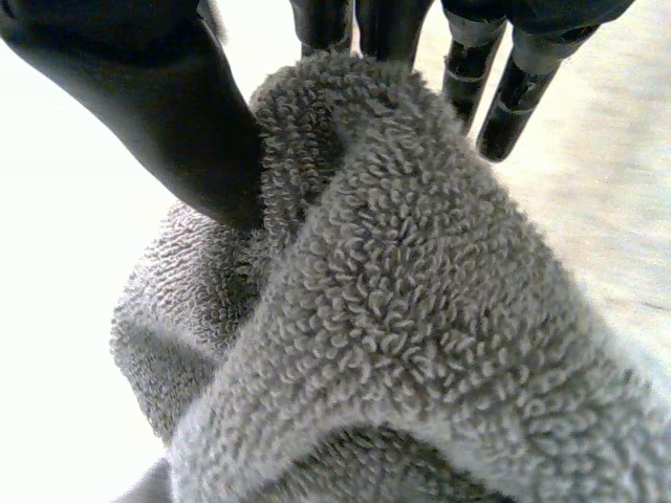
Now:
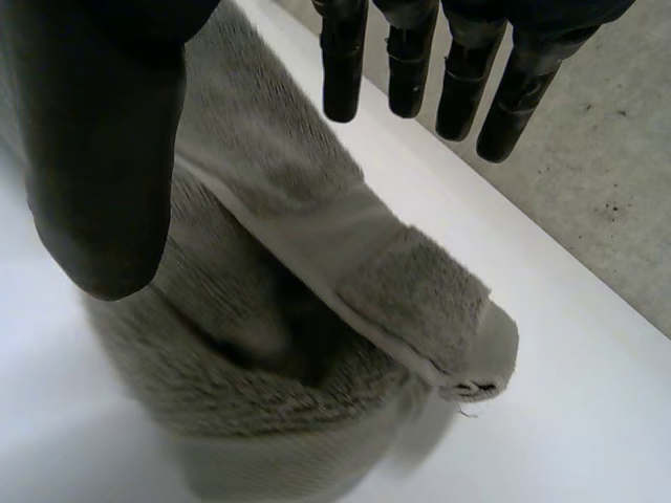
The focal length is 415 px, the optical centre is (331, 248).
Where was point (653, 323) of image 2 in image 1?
out of view
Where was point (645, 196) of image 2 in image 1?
out of view
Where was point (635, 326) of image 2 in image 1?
out of view
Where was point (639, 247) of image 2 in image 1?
out of view
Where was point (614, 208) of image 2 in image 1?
out of view
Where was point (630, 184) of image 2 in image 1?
out of view
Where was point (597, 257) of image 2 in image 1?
out of view
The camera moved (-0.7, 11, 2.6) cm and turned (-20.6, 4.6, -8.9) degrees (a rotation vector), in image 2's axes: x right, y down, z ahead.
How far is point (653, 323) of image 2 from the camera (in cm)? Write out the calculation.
In image 1: out of view, so can't triangulate
Estimated depth ≈ 50.7 cm
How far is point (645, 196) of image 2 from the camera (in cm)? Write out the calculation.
In image 1: out of view, so can't triangulate
Estimated depth ≈ 50.0 cm
